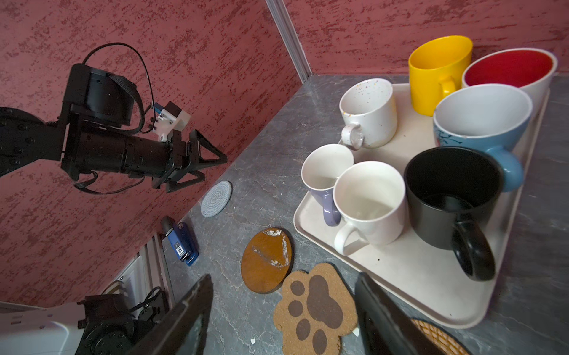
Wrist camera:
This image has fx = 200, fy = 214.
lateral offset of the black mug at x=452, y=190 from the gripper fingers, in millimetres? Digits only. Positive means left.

-238

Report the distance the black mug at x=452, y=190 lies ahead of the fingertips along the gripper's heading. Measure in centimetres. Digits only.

16.9

